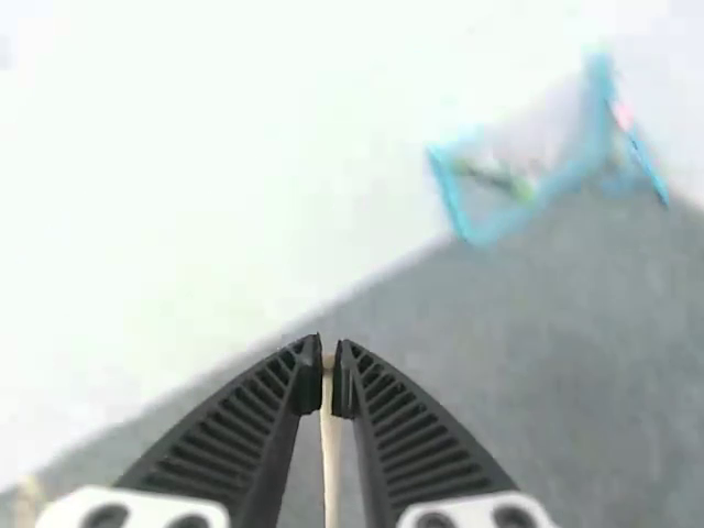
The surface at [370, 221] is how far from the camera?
roughly 52.3 centimetres
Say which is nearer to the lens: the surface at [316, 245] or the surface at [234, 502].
the surface at [234, 502]
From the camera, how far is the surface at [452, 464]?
roughly 8.6 centimetres
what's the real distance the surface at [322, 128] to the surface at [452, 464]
roughly 38.8 centimetres
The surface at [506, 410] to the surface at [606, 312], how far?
roughly 13.7 centimetres
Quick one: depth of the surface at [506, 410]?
roughly 42.4 centimetres
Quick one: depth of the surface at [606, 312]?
roughly 46.4 centimetres
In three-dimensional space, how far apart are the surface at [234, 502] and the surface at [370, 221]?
roughly 45.3 centimetres
